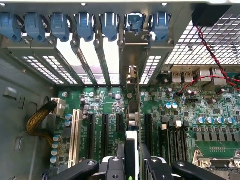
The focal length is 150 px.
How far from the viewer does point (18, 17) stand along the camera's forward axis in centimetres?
11.8

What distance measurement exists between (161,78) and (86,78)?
11.4cm

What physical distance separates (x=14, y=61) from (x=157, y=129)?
0.19 m

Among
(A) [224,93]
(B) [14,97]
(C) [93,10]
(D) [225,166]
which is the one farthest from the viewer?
(A) [224,93]

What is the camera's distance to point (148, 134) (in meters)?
0.21

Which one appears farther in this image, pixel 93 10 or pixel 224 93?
pixel 224 93

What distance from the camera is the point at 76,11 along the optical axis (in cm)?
11.3

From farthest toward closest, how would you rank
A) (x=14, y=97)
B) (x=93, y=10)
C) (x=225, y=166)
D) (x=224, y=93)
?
(x=224, y=93), (x=225, y=166), (x=14, y=97), (x=93, y=10)

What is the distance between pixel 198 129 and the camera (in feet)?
0.69

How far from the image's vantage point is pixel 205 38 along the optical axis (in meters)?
0.14

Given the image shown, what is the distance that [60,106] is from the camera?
20.6cm

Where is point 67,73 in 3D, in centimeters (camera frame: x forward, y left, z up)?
(18.2, 6.5, 2.3)

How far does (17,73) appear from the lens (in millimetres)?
149

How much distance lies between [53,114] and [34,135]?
3.5 cm

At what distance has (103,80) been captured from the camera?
0.683 ft

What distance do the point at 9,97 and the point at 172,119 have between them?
7.94 inches

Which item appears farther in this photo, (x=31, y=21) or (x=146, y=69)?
(x=146, y=69)

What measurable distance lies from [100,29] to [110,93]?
0.12 m

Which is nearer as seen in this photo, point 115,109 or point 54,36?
point 54,36

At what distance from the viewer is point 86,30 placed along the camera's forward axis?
0.12m

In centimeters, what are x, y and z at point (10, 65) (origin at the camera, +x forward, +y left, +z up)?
(14.0, 10.5, 2.6)

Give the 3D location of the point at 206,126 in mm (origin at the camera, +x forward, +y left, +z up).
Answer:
(212, -126, -50)
